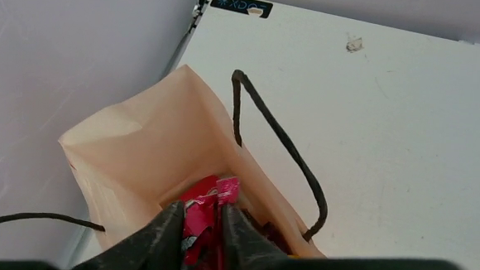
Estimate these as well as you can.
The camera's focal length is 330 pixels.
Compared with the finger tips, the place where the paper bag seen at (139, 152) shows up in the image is higher.
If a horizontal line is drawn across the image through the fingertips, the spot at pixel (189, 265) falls below it.
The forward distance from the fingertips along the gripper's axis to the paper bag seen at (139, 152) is 11.5 centimetres.
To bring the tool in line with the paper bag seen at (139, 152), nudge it left.
